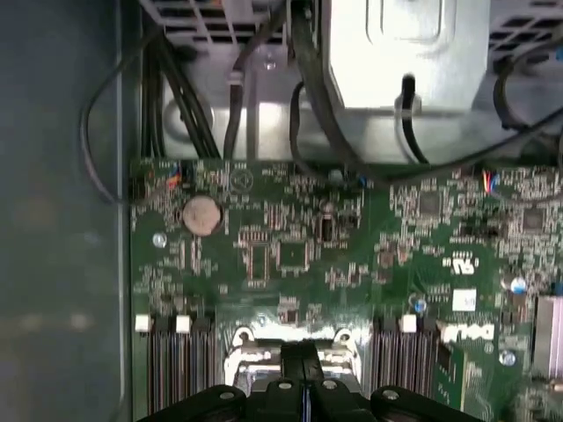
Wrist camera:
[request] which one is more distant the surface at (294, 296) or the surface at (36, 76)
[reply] surface at (294, 296)
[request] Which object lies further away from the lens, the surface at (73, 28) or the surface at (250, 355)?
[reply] surface at (250, 355)
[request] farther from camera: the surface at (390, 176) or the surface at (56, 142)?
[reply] surface at (390, 176)
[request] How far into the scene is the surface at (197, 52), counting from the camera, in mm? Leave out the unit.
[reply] 198
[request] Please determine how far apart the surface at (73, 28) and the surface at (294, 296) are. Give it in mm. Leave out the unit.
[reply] 160
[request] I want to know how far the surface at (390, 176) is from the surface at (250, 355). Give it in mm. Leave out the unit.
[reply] 115
